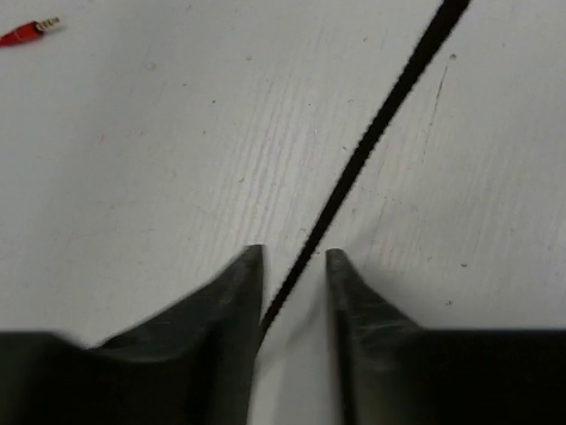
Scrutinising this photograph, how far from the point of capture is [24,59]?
0.245 m

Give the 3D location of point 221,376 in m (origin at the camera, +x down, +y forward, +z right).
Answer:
(0.031, 0.090, -0.012)

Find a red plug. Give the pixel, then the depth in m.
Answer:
(40, 26), 0.240 m

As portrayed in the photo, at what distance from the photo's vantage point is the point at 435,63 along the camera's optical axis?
17.1 centimetres

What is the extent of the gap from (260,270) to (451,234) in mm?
67

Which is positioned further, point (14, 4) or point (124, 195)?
point (14, 4)

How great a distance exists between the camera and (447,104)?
0.167 m

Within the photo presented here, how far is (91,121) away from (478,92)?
0.557 ft

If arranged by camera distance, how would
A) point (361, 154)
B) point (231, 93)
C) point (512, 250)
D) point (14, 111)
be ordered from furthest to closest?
1. point (14, 111)
2. point (231, 93)
3. point (361, 154)
4. point (512, 250)

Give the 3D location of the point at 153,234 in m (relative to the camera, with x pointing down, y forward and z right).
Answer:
(0.009, 0.200, -0.054)

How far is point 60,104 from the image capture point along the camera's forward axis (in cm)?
23.1

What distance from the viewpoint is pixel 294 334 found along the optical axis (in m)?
0.172

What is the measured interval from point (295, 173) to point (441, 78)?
0.213ft

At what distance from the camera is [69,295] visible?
8.25 inches

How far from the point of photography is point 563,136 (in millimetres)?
151

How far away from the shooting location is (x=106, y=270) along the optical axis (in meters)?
0.205

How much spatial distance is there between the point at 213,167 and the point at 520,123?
0.387 feet

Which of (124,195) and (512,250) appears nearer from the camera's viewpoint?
(512,250)
